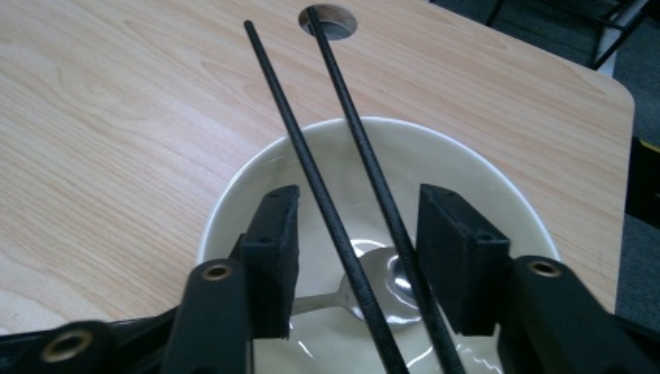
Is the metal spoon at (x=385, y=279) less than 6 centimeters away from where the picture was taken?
No.
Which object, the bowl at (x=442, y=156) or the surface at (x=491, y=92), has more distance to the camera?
The surface at (x=491, y=92).
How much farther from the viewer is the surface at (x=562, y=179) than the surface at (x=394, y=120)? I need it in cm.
8.4 centimeters.
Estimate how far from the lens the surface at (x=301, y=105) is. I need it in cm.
23.3 centimeters.
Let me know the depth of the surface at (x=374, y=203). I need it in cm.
16.2 centimeters.
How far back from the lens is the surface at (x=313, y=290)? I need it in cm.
16.3 centimeters.
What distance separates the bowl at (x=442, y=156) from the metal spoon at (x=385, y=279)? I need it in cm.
5.6 centimeters.
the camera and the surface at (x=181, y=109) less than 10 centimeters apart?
No.
